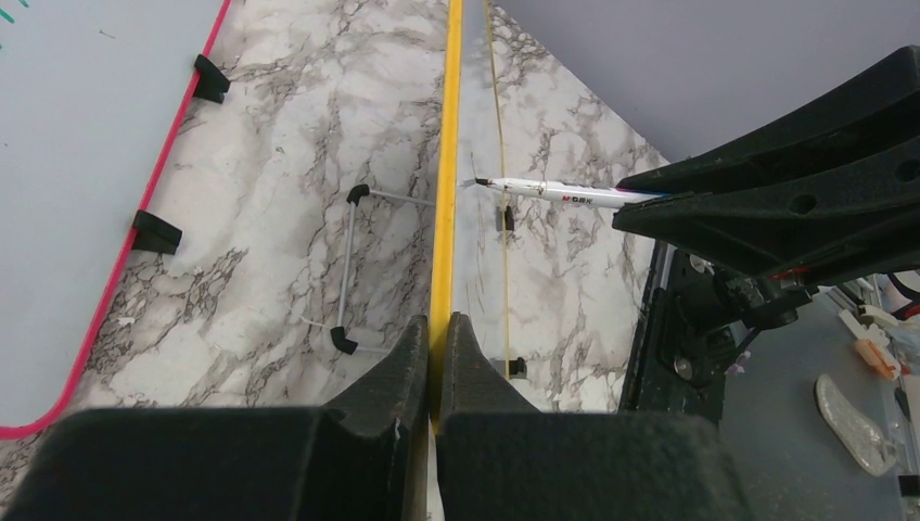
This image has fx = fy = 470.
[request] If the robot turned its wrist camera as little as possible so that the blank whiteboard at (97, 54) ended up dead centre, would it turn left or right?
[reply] left
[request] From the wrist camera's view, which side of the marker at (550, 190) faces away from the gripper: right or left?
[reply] right
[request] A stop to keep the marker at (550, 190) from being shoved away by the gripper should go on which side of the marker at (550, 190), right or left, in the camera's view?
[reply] right
